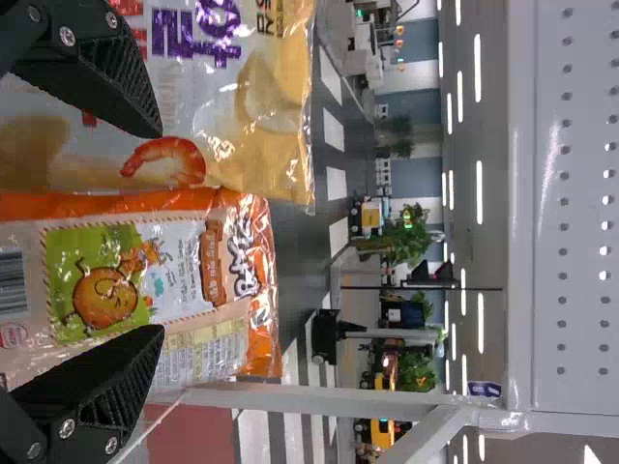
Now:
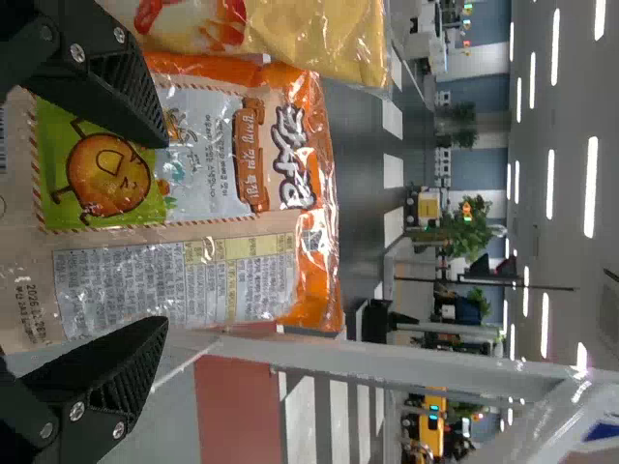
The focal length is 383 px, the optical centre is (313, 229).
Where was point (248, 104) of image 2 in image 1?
[209, 226]
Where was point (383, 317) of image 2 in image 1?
[332, 326]
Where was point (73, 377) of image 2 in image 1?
on the gripper
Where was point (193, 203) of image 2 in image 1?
[170, 308]
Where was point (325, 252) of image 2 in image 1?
[268, 324]
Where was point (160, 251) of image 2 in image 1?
hidden
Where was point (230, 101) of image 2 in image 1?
[196, 225]
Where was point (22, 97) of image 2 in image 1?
[39, 249]
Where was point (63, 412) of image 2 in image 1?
on the gripper
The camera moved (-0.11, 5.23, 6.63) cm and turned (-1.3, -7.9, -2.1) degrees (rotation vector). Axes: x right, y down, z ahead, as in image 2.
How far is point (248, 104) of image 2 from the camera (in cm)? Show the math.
Match in image 1: (209, 226)
Lens distortion: small
Corrected for the turn = (209, 226) rotated by (1.3, 7.9, 2.1) degrees = (264, 215)
Parallax in y = 215 − 104 = 111 px
Pixels from centre = 215 − 229 = -14 px
Depth = (focal length × move down − pixels from centre × move ahead) ÷ parallax = (383 × 5.23 − (-14) × 6.63) ÷ 111 = (2003.09 − (-92.82)) ÷ 111 = 2095.91 ÷ 111 = 18.9 cm
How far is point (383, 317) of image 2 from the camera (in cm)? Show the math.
Match in image 1: (332, 326)
Lens distortion: small
Corrected for the turn = (332, 326) rotated by (1.3, 7.9, 2.1) degrees = (382, 320)
Parallax in y = 320 − 317 = 3 px, too small to triangulate
Depth ≈ 458.2 cm
